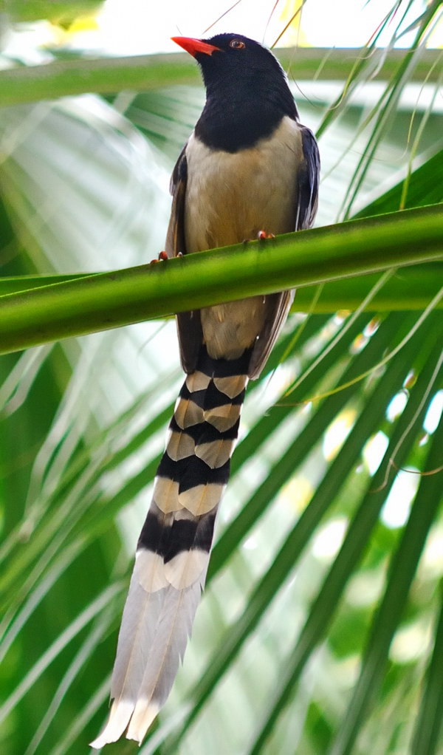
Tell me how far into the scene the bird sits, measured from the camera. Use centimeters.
The bird sits about 102.9 centimetres away.
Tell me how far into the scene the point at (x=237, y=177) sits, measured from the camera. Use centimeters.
The point at (x=237, y=177) sits about 101.8 centimetres away.
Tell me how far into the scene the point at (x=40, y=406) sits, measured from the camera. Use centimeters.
The point at (x=40, y=406) sits about 97.1 centimetres away.
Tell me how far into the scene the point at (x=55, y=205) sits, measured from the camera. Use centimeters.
The point at (x=55, y=205) sits about 103.8 centimetres away.
